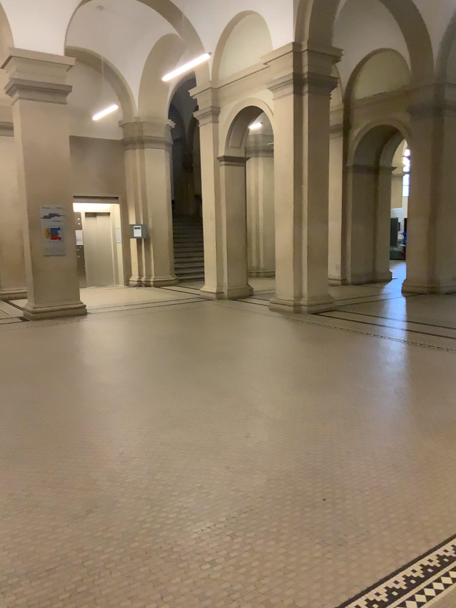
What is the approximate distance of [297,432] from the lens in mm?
3832

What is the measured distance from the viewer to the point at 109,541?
8.29 feet

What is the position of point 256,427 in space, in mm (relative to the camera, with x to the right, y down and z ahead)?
(231, 1020, 3947)

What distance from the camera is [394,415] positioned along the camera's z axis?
13.5 ft

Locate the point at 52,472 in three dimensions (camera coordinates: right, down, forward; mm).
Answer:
(-1129, 1133, 3256)

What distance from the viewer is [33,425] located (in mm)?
4062

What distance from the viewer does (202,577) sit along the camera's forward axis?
7.41ft

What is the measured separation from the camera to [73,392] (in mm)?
4848

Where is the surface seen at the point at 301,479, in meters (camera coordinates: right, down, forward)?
(0.46, 1.12, 3.11)

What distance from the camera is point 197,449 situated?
3.58 m

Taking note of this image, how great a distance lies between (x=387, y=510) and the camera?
108 inches

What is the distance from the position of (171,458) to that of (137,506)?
61 cm

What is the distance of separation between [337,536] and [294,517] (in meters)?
0.26

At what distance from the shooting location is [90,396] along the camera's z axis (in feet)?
15.4

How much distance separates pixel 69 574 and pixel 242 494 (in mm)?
1053
